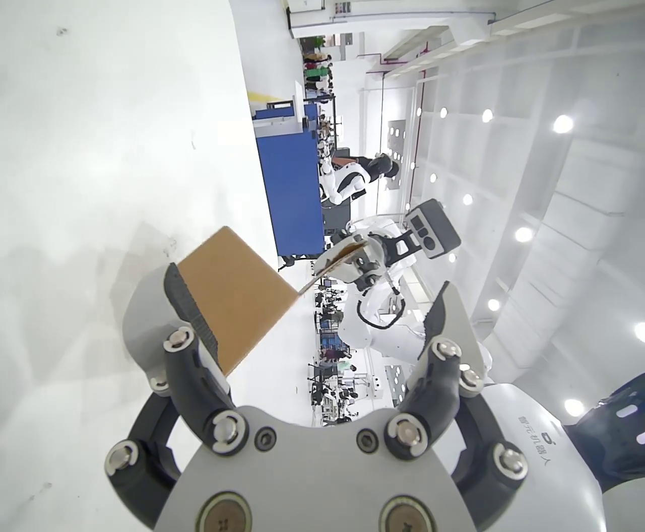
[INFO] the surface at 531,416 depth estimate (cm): 38.7
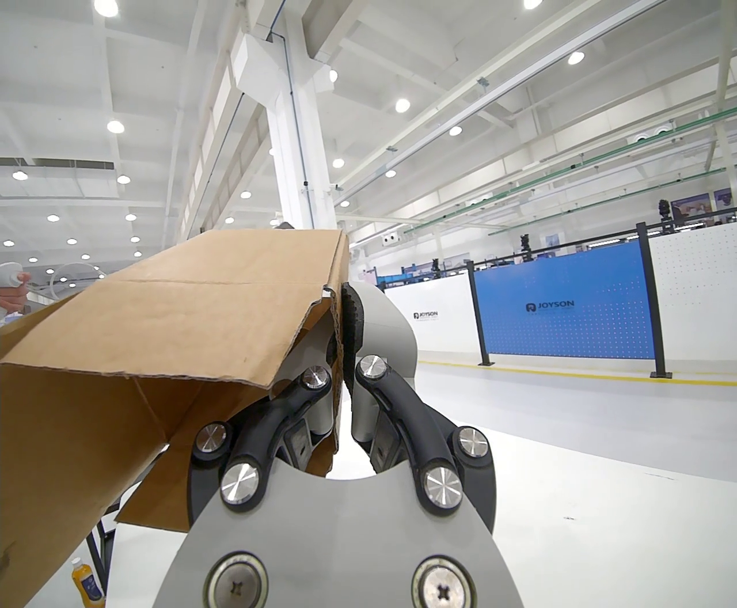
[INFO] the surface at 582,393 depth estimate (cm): 197.4
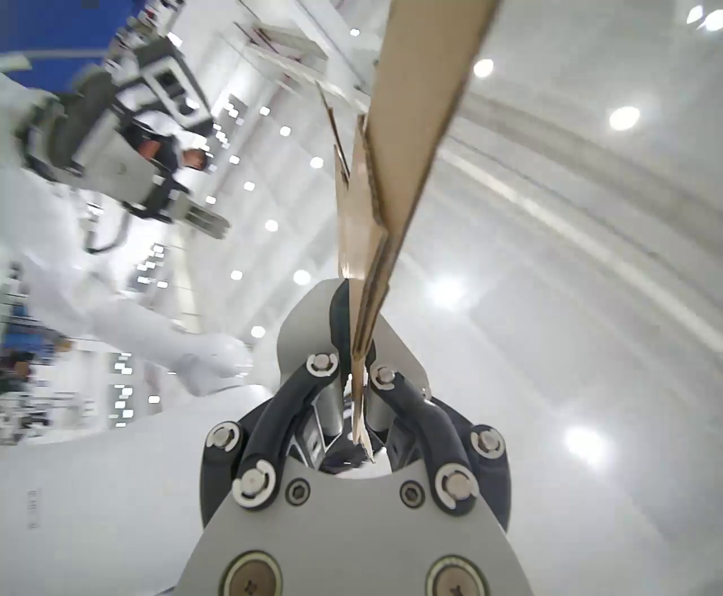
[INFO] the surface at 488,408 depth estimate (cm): 350.6
